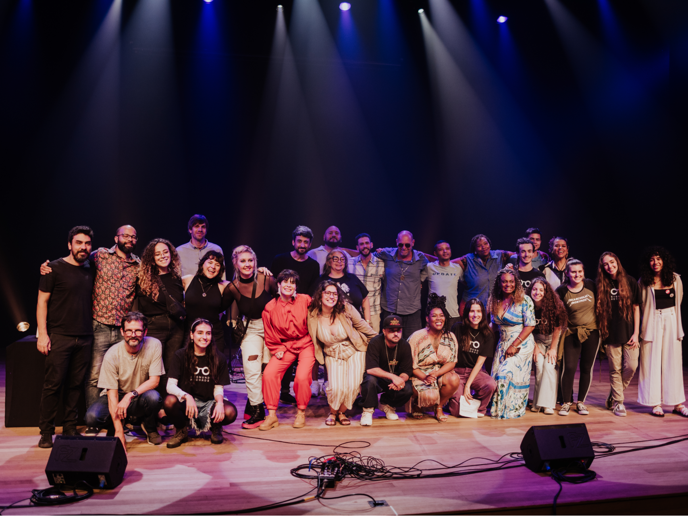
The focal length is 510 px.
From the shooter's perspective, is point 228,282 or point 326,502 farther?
point 228,282

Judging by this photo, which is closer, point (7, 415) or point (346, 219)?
point (7, 415)

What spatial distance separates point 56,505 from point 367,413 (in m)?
2.30

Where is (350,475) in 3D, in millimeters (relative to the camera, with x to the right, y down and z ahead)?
(44, 1353, 3145)

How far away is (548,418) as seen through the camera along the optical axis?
172 inches

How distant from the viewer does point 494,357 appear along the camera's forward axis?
182 inches

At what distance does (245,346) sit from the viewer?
4.46m

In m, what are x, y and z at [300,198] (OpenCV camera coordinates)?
(-0.61, -0.83, 7.15)

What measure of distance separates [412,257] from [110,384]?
3164 mm

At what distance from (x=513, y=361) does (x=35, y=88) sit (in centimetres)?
680

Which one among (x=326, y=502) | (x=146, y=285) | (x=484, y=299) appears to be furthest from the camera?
(x=484, y=299)

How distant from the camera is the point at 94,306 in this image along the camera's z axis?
13.4ft

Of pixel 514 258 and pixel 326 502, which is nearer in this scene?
pixel 326 502

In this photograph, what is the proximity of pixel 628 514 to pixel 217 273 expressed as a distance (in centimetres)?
332

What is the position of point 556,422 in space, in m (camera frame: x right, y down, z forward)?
(1.78, 1.38, 4.20)

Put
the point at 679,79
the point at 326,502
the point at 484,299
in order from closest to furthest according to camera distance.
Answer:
the point at 326,502
the point at 484,299
the point at 679,79

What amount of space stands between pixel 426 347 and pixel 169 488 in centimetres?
236

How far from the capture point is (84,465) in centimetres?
292

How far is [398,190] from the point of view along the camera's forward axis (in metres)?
7.37

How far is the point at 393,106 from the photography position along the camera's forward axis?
7.34 meters

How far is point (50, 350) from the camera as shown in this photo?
151 inches

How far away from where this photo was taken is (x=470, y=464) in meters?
3.34

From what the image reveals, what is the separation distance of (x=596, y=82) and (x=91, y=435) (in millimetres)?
7711
